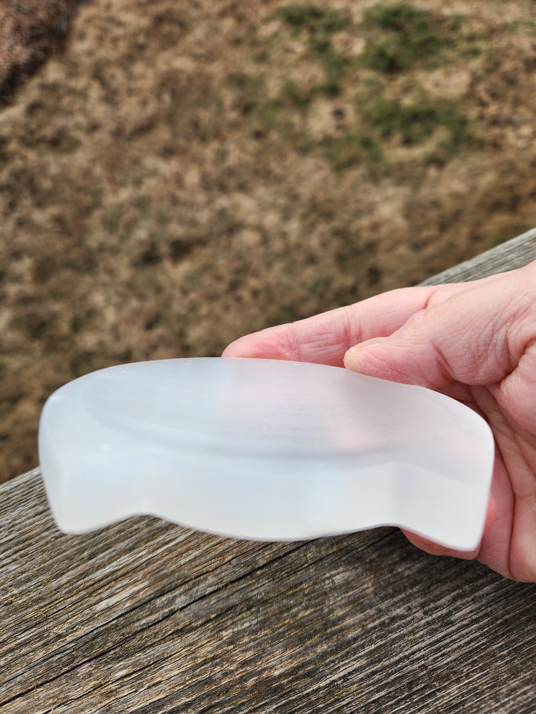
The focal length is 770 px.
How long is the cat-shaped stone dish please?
4.9 in
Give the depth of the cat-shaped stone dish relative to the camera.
8.6 in
